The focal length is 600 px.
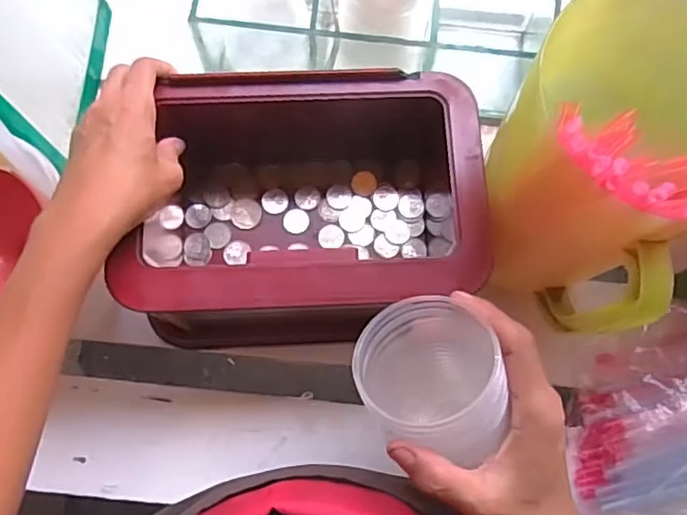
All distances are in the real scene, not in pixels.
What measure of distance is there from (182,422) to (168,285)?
6.54 inches

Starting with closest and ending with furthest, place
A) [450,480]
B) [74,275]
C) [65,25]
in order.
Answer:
1. [450,480]
2. [74,275]
3. [65,25]

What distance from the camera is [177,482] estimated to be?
0.486 m

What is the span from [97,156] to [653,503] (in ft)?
1.553

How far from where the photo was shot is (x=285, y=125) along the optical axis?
53.3 centimetres

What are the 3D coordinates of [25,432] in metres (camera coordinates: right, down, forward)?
(-0.174, 0.096, 0.327)

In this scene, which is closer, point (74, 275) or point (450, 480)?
point (450, 480)

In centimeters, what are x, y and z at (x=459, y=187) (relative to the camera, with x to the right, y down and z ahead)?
(8.0, -4.9, 41.6)

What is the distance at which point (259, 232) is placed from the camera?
20.30 inches

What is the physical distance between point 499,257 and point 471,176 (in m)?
0.070

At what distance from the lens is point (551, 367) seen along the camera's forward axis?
0.521 metres

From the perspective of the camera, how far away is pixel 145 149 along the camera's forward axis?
1.240ft

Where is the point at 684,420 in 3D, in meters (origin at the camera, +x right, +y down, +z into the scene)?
(0.256, 0.123, 0.450)

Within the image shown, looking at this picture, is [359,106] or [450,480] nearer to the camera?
[450,480]

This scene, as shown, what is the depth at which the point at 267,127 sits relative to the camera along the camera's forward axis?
0.531 m

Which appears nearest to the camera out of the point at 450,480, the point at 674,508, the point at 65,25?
the point at 450,480

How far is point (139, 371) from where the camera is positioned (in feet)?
4.122

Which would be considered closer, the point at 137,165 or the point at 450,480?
the point at 450,480

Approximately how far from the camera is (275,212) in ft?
1.708

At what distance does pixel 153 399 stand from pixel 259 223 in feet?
0.574

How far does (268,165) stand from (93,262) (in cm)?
21.7

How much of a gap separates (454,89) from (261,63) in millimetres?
226

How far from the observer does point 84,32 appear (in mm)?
555
